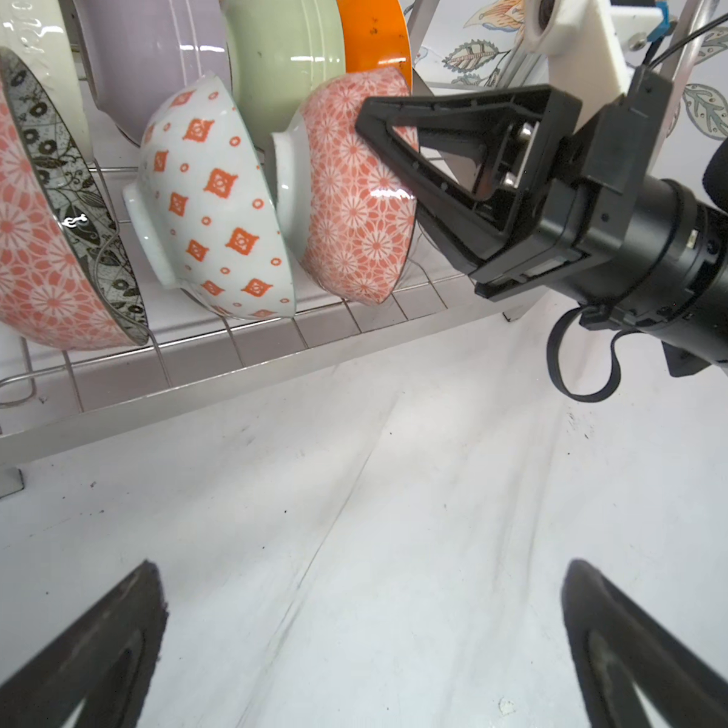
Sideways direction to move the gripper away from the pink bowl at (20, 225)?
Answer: right
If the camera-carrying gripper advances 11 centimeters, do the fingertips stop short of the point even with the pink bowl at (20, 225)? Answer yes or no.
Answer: no
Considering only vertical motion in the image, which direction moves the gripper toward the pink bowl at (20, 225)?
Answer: up
